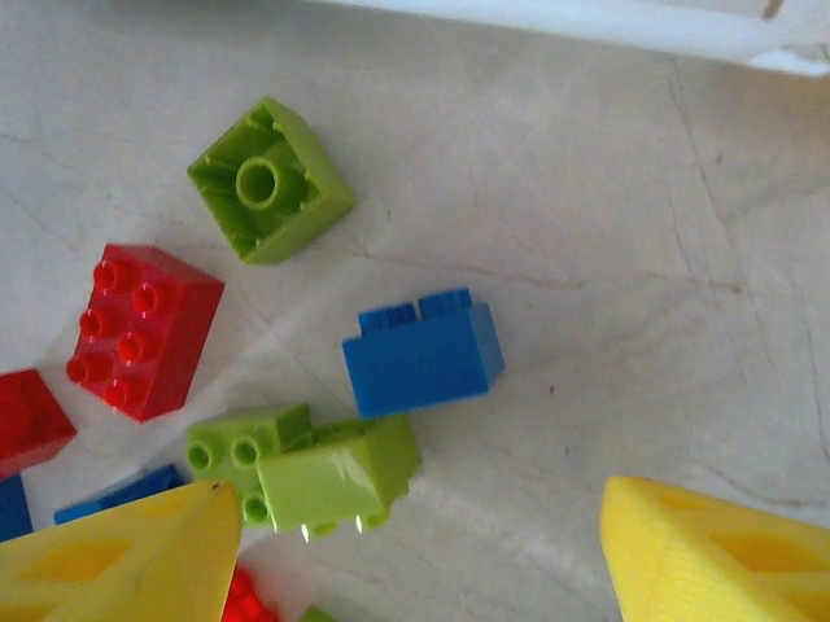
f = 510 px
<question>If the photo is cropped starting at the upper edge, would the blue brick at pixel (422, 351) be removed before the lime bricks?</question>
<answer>yes</answer>
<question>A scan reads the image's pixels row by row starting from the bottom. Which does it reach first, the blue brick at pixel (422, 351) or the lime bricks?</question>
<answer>the lime bricks</answer>
